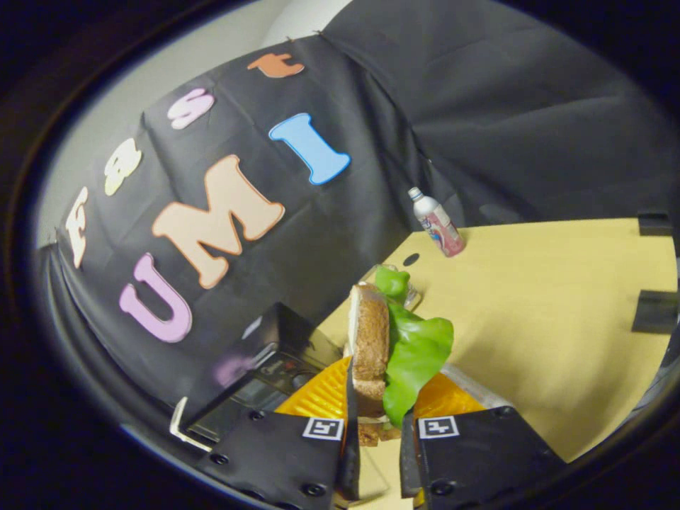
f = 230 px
Q1. Relative to the camera, is the point at (487, 414) farther off than the point at (460, 258)? Return a boolean.
A1. false

Q2. What's the distance from my viewpoint to the sandwich in metres? A rough figure will do. If something is missing from the image, reply can't see it.
A2. 0.10

Q3. What's the z-distance of the toaster oven from the camera in metres? A rough figure will do. If something is missing from the image, reply can't see it.
A3. 0.22

Q4. In this picture, how far from the camera is the point at (333, 202) in metres? A rough figure will do.
A4. 0.74

